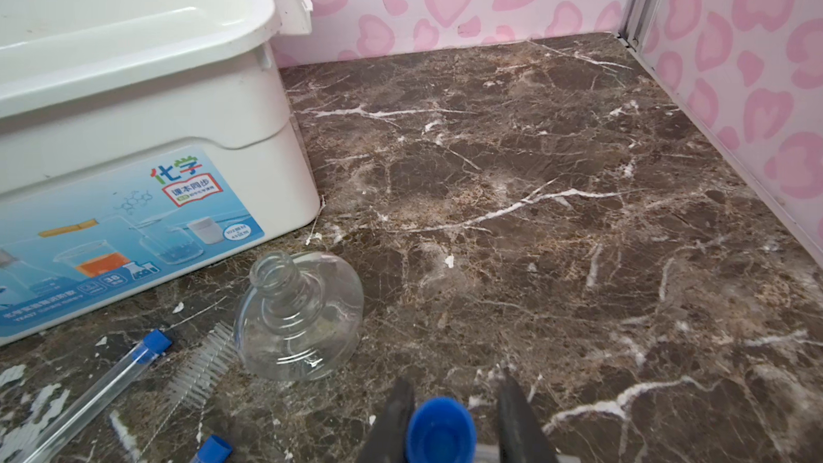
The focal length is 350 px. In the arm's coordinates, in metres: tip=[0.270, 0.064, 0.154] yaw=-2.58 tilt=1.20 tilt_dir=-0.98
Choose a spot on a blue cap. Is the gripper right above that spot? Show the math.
Blue cap: at (441, 439)
Spot straight below the gripper: (450, 399)
Error right in the image: about -0.001 m
Error up in the image: about -0.010 m
Image right, in the arm's axes = (cos(yaw), sin(yaw)) = (cos(-2.58), sin(-2.58)) = (-0.846, -0.533)
Image up, in the arm's axes = (-sin(yaw), cos(yaw)) = (0.533, -0.846)
Move = error right * image right + error up * image up = -0.001 * (-0.846, -0.533) + (-0.010) * (0.533, -0.846) = (-0.004, 0.009) m
New position = tip + move = (0.270, 0.064) + (-0.004, 0.009) = (0.266, 0.073) m
Distance to move = sqrt((-0.004)^2 + 0.009^2) = 0.010 m
Lined up (within 0.02 m)? 0.010 < 0.02, so yes
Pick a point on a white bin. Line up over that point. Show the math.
White bin: at (125, 127)
Spot straight below the gripper: (450, 399)
Error right in the image: about -0.179 m
Error up in the image: about 0.132 m
Image right, in the arm's axes = (cos(yaw), sin(yaw)) = (cos(-2.58), sin(-2.58)) = (-0.846, -0.533)
Image up, in the arm's axes = (-sin(yaw), cos(yaw)) = (0.533, -0.846)
Move = error right * image right + error up * image up = -0.179 * (-0.846, -0.533) + 0.132 * (0.533, -0.846) = (0.222, -0.016) m
New position = tip + move = (0.270, 0.064) + (0.222, -0.016) = (0.492, 0.048) m
Distance to move = sqrt(0.222^2 + (-0.016)^2) = 0.223 m
Lined up before moving (within 0.02 m)? 0.223 >= 0.02, so no
